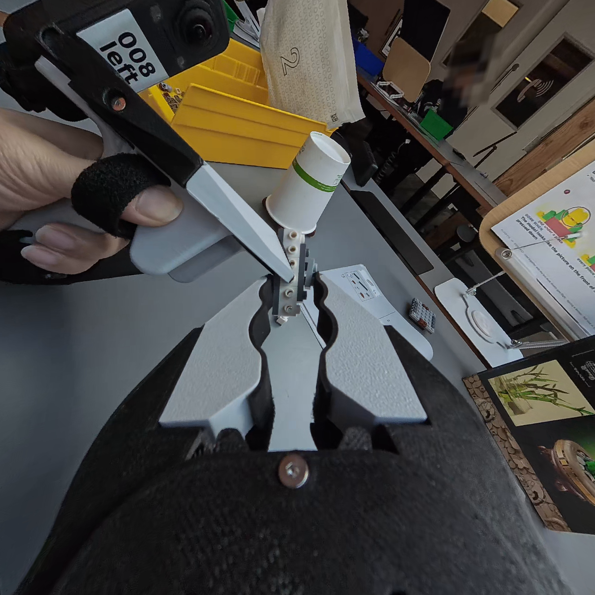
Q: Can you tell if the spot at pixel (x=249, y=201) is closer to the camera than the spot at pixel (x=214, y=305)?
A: no
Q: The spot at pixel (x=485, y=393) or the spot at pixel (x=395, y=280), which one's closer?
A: the spot at pixel (x=485, y=393)
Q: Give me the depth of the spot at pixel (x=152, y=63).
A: 6.0 inches
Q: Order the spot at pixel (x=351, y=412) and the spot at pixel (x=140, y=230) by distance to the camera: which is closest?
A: the spot at pixel (x=351, y=412)
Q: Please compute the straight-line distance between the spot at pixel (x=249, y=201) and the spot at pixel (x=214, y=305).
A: 7.8 inches
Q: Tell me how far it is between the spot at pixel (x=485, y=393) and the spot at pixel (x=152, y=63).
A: 20.3 inches
